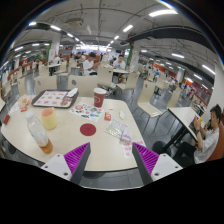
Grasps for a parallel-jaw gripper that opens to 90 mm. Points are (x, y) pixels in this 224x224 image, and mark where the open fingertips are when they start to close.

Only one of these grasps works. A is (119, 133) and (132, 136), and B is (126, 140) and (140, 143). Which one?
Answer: A

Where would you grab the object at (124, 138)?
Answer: [[119, 134], [132, 138]]

